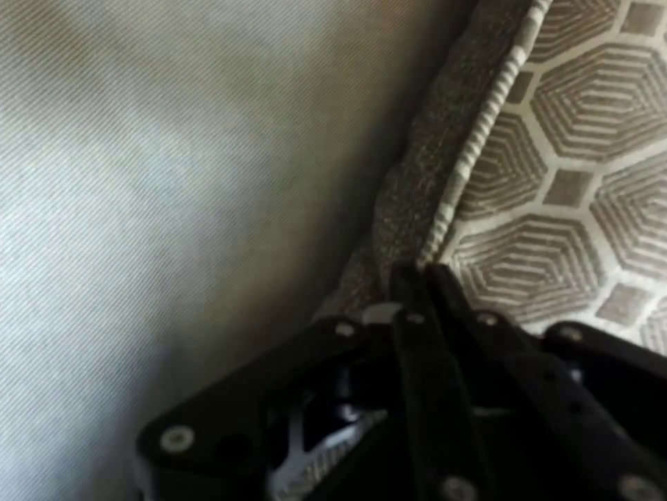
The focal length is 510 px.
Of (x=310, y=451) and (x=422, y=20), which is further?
(x=422, y=20)

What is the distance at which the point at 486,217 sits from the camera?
0.18 metres

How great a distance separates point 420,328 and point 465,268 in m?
0.06

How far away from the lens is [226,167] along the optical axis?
202 mm

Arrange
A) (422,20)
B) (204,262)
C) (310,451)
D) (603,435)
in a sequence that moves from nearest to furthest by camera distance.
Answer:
(603,435)
(310,451)
(204,262)
(422,20)

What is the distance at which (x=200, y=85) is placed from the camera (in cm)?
19.3

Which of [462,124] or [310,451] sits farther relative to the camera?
[462,124]

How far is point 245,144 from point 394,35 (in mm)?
94

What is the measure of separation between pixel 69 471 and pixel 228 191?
0.12 m

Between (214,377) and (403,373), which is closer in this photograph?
(403,373)

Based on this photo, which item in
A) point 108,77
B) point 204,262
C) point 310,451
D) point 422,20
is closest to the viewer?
point 310,451

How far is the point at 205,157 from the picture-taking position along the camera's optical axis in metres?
0.20

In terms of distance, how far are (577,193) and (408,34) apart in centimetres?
11.4

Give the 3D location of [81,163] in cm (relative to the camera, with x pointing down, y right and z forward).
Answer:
(-3.0, -8.6, 17.1)

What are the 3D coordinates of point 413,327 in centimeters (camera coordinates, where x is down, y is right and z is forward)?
(1.9, 1.9, 12.4)

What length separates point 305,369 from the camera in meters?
0.10

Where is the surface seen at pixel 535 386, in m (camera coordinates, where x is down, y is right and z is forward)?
(0.025, 0.037, 0.095)

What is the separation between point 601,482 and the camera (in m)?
0.07

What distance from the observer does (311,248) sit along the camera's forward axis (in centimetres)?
23.0

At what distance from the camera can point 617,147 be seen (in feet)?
0.62

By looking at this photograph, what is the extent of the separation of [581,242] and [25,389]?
0.654 feet

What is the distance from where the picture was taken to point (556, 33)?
0.20m
